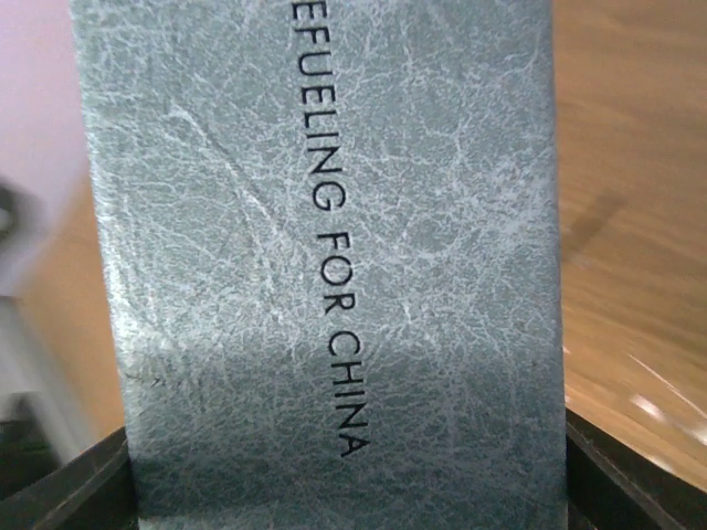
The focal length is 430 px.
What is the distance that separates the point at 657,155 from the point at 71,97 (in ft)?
2.11

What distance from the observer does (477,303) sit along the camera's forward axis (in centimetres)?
6.6

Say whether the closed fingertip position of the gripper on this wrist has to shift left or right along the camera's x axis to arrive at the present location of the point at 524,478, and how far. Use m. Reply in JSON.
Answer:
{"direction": "right", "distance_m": 0.027}

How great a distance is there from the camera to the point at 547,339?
0.07 m

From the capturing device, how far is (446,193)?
0.212ft

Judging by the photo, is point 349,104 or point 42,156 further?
point 42,156

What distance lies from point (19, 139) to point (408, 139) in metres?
0.66

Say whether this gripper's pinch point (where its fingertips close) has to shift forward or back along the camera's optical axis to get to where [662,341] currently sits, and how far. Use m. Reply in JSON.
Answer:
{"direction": "forward", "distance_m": 0.118}

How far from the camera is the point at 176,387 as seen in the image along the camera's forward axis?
65 mm

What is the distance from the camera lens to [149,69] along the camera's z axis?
6.2 cm

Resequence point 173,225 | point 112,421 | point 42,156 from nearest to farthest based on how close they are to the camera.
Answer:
point 173,225 < point 112,421 < point 42,156

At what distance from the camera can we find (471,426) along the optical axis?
0.224 ft

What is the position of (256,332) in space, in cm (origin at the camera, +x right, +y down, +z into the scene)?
(-1.5, 1.0, 6.5)

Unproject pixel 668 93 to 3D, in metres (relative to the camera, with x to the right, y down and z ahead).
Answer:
(0.184, -0.102, 0.250)

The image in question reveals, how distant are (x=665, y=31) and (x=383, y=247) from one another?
306 millimetres

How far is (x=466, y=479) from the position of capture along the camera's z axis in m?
0.07

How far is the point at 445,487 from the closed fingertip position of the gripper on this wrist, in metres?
0.03

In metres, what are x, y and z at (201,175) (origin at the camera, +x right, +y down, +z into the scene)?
(-0.022, -0.013, 0.063)

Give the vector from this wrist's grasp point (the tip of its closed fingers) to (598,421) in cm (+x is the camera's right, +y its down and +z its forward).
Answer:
(12.2, 4.5, 12.0)

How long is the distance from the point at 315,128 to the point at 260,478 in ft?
0.18

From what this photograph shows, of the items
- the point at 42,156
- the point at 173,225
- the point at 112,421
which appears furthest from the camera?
the point at 42,156

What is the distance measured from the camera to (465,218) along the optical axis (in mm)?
65

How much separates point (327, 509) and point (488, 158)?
0.06 metres

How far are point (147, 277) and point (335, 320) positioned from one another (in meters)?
0.03

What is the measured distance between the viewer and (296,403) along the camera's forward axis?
6.7cm

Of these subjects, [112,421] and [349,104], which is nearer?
[349,104]

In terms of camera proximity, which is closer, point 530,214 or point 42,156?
point 530,214
